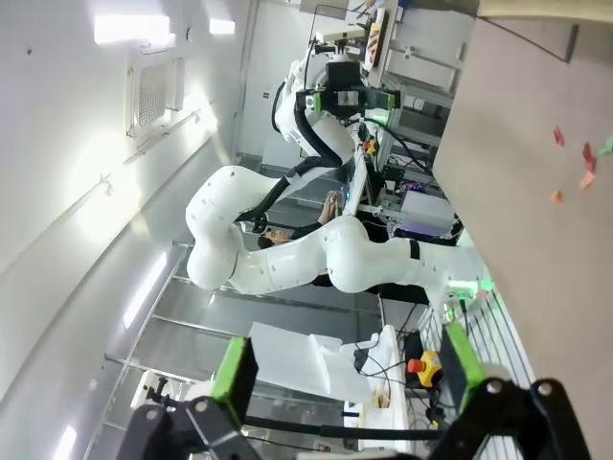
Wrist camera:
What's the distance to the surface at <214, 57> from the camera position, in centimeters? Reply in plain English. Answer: The surface at <214, 57> has a depth from the camera of 397.4cm.
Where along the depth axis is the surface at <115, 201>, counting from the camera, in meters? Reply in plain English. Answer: The depth of the surface at <115, 201> is 2.572m.
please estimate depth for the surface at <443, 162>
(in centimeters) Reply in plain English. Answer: Looking through the camera, the surface at <443, 162> is about 79.4cm away.
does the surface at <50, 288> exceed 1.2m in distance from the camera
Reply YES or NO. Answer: YES
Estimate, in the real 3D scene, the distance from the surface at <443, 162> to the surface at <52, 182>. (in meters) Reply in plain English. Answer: The estimated distance from the surface at <52, 182> to the surface at <443, 162> is 2.089m.
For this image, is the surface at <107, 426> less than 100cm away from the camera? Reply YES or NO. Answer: NO
